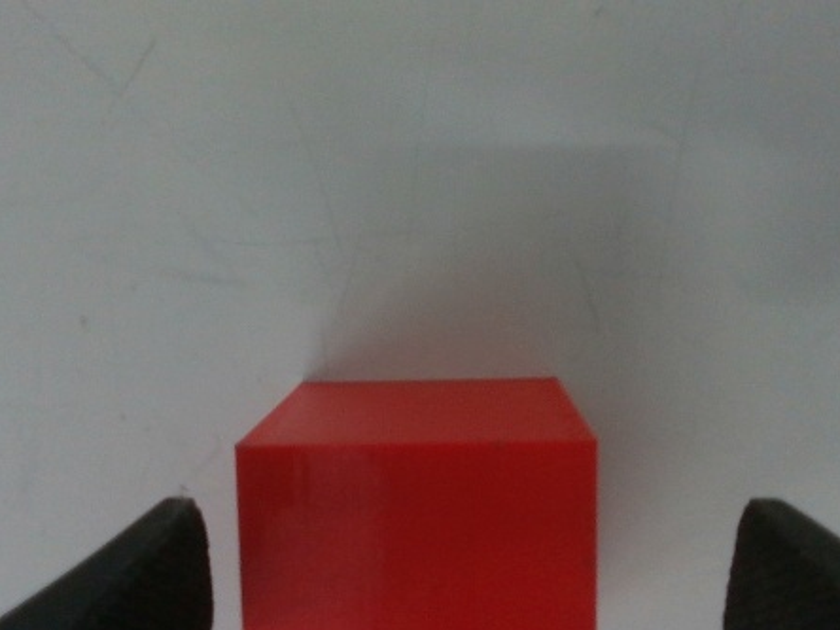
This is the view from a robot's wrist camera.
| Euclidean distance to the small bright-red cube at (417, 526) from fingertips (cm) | 1.0 |
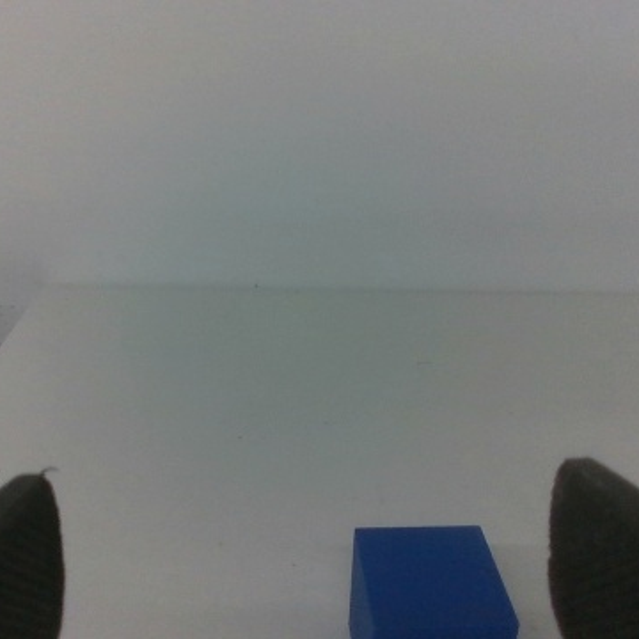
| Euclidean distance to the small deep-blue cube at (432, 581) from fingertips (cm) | 18.9 |
